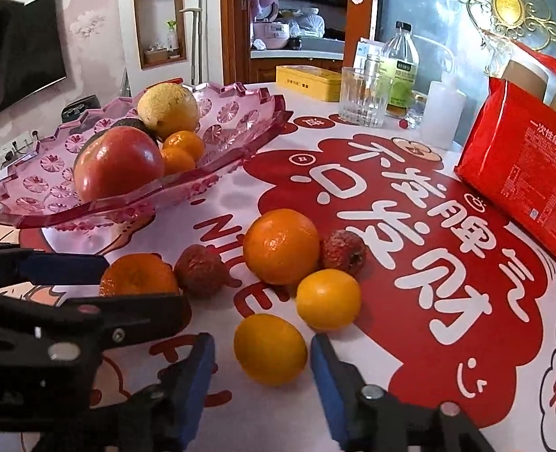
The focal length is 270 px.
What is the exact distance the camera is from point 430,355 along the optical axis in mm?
132

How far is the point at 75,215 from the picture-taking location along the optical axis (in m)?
0.106

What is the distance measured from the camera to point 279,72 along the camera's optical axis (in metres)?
0.577

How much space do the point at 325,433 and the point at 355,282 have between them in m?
0.079

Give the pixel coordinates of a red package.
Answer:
(546,184)

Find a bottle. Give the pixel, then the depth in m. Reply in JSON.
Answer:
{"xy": [399, 68], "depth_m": 0.404}

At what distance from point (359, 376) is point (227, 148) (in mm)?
233

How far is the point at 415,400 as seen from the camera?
112 mm

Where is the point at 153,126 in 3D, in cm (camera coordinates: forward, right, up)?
(23.5, -11.9, 10.1)

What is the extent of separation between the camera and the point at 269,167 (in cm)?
27.8

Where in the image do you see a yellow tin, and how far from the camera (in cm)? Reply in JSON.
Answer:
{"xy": [308, 80], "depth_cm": 51.3}

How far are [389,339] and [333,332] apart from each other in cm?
3.5

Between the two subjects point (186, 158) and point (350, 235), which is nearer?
point (350, 235)

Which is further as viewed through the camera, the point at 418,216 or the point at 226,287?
the point at 418,216

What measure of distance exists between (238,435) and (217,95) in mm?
329

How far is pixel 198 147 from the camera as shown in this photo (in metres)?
0.249

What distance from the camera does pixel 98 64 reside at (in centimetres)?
116.8

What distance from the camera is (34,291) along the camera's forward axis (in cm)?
14.7

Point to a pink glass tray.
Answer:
[243,158]

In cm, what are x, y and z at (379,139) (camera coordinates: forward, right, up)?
(36.7, 14.8, 13.1)

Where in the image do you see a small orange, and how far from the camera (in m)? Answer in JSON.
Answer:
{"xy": [270, 349], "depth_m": 0.109}

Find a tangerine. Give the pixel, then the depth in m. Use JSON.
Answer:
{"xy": [136, 273], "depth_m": 0.123}

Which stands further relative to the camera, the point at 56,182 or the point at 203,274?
the point at 56,182
